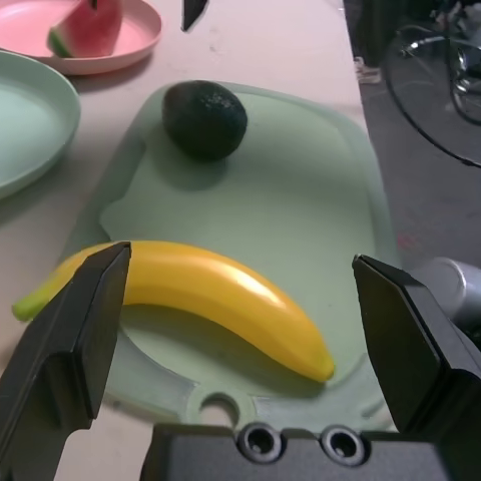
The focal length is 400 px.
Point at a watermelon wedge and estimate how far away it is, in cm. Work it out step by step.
Pixel: (84, 25)
Endpoints: (51, 29), (120, 29)
Size in pixels = 120 - 51 = 69 px
True size ≈ 6.6 cm
Distance = focal length * true size / size in pixels = 400 * 6.6 / 69 = 38.3 cm
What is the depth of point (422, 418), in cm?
8.5
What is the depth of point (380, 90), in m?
2.131
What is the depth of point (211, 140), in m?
0.278
